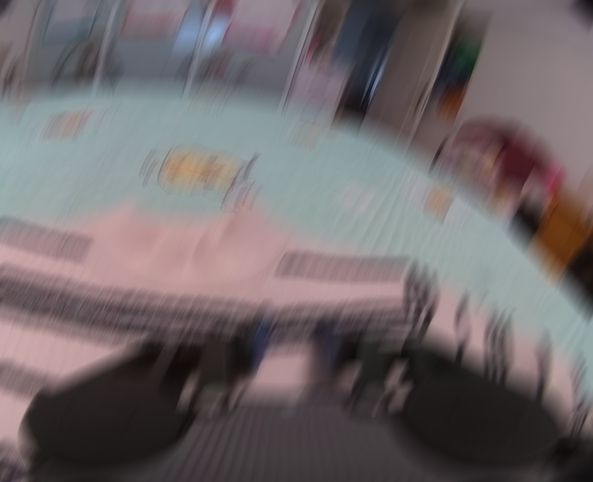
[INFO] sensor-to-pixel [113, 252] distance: 0.14 meters
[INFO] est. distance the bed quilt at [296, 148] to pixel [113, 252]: 0.41 meters
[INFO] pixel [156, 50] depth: 1.29 meters
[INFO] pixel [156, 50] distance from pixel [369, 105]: 2.31 meters
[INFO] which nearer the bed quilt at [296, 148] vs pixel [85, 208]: pixel [85, 208]
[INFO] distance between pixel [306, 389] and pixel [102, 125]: 0.50 meters
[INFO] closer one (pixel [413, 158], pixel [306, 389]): pixel [306, 389]
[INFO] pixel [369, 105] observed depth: 2.74 meters
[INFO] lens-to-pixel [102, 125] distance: 0.36 meters
